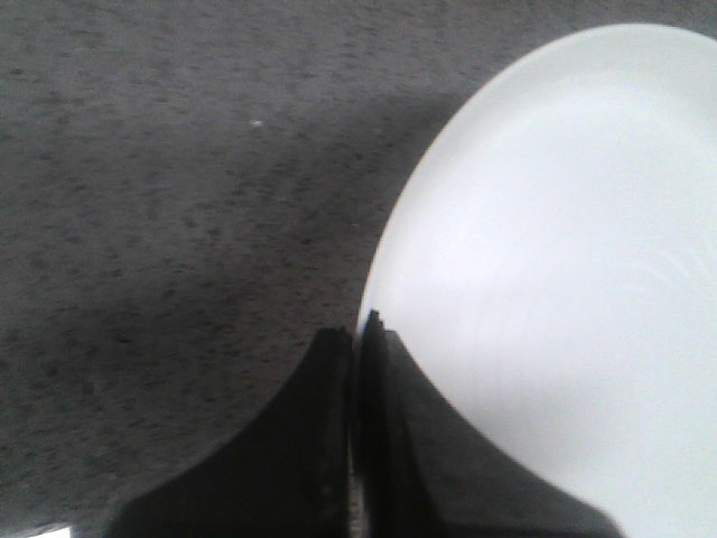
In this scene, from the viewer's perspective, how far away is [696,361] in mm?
181

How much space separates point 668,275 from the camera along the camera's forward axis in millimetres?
178

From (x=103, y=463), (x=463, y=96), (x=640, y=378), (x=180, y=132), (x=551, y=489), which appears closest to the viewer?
(x=551, y=489)

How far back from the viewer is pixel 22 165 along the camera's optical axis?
0.209 m

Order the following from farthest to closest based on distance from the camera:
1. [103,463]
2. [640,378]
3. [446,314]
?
[103,463] > [640,378] > [446,314]

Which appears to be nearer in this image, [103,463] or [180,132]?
[103,463]

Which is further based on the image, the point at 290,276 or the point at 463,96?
the point at 463,96

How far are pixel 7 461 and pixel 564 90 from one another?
0.708 feet

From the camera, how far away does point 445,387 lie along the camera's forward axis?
0.150 m

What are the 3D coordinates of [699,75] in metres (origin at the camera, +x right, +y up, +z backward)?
(0.105, 0.052, -0.171)

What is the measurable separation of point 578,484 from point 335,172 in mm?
155

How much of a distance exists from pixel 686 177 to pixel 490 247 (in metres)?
0.077

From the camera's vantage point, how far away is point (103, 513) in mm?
193

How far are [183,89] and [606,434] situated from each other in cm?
20.6

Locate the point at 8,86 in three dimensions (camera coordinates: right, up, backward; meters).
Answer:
(-0.135, 0.061, -0.214)

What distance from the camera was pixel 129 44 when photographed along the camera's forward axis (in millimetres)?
233

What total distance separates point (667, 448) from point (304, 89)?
200 millimetres

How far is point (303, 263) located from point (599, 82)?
0.132 m

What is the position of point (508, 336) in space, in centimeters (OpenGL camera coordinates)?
(4.3, -2.7, -15.8)

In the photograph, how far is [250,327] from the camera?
0.731ft

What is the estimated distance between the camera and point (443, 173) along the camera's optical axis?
15.0cm

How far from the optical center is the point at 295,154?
0.246 metres

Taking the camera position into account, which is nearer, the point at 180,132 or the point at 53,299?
the point at 53,299
